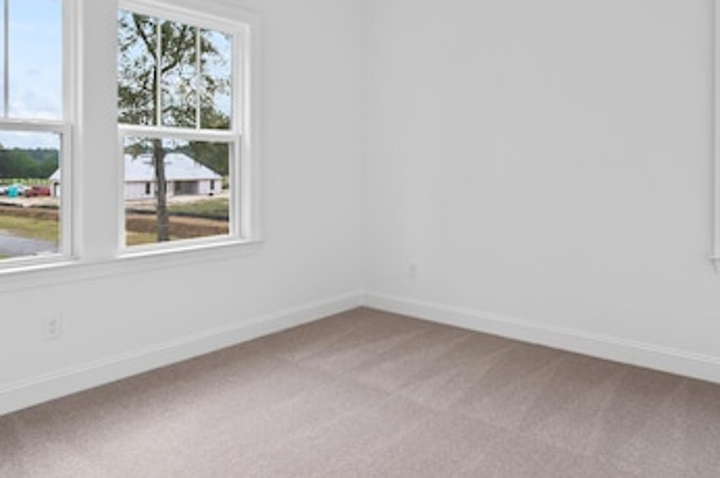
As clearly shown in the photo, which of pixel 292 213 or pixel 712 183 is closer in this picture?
pixel 712 183

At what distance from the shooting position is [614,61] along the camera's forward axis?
3362 millimetres

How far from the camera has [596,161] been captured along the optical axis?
352 centimetres

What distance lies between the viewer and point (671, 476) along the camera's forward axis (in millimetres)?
2328

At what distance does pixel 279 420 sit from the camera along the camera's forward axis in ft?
9.26

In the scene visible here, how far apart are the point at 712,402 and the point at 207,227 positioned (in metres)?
3.04

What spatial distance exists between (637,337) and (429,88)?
2.19m

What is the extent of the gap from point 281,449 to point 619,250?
7.40ft

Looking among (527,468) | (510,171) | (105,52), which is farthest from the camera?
(510,171)

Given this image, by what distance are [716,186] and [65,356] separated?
357 centimetres

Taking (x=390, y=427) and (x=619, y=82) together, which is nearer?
(x=390, y=427)

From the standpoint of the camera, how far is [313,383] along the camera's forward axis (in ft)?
10.7

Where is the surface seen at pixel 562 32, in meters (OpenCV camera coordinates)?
(1.30, -1.33, 3.54)

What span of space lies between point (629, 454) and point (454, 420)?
2.44ft

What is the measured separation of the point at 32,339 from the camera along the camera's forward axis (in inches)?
118

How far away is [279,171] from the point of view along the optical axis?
4160 millimetres

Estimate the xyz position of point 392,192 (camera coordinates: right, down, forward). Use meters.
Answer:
(0.26, -0.40, 4.62)

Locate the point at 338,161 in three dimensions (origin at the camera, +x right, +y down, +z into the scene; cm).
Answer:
(-17, -64, 458)

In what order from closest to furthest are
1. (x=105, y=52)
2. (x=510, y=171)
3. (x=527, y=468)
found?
(x=527, y=468) → (x=105, y=52) → (x=510, y=171)

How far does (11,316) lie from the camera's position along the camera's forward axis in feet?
9.54

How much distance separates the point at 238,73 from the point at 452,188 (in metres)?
1.74

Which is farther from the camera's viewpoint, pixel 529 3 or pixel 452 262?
pixel 452 262

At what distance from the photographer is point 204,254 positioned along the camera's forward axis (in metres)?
3.73
